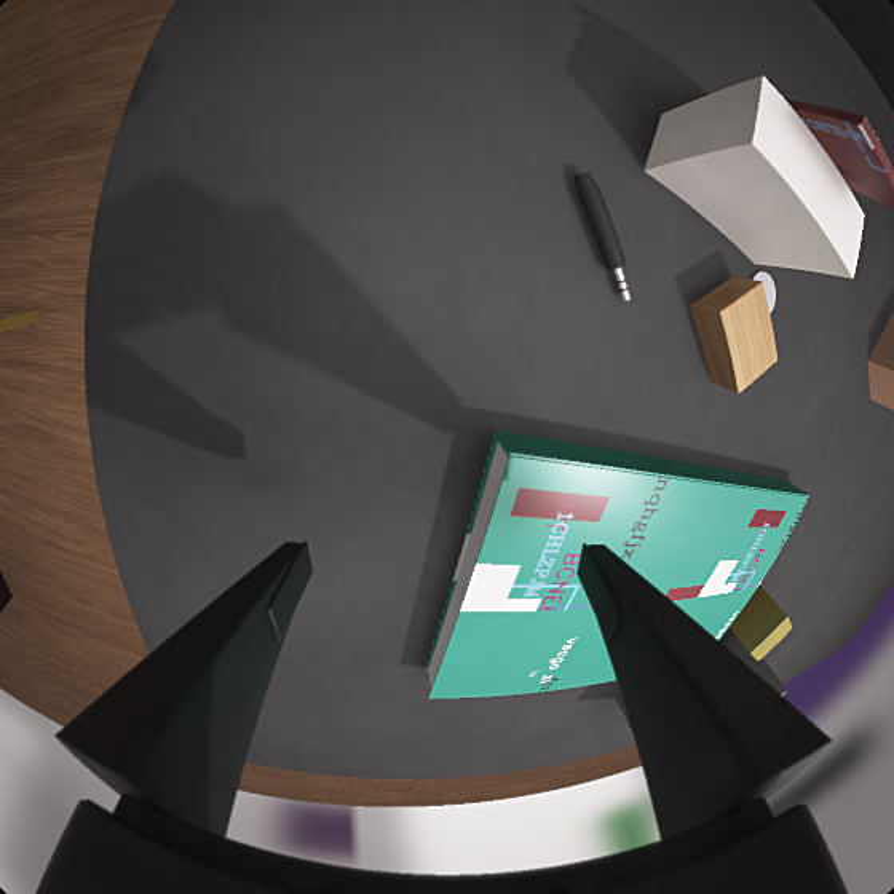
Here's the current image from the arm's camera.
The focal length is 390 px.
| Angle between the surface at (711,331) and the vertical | 0 deg |
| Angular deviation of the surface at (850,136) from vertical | 24 deg |
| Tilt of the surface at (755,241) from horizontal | 90 deg |
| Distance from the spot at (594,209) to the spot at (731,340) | 80 millimeters |
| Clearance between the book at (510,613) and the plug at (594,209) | 63 millimeters |
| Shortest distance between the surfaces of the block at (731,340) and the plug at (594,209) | 36 millimeters |
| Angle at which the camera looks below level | 64 deg |
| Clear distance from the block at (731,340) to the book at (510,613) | 44 millimeters |
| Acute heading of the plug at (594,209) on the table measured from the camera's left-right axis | 65 deg |
